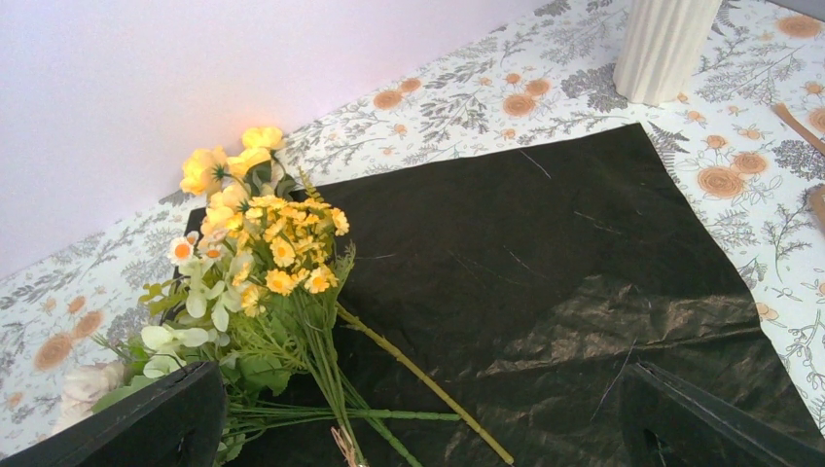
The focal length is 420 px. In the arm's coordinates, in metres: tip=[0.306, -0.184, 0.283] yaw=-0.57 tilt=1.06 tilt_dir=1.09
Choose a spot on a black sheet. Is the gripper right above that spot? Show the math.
Black sheet: at (542, 260)
Where the gripper would land: below the image
Gap right in the image ≈ 0.074 m
Gap up in the image ≈ 0.187 m
Image right, in the arm's axes = (cos(yaw), sin(yaw)) = (cos(-0.57), sin(-0.57)) = (0.842, -0.540)
Image up, in the arm's axes = (-sin(yaw), cos(yaw)) = (0.540, 0.842)
Move = gap right * image right + gap up * image up = 0.074 * (0.842, -0.540) + 0.187 * (0.540, 0.842) = (0.163, 0.117) m
Target = tip + move = (0.306, -0.184) + (0.163, 0.117) = (0.469, -0.067) m
Length of the move = sqrt(0.163^2 + 0.117^2) = 0.201 m
Lined up (within 0.02 m)? 0.201 >= 0.02, so no
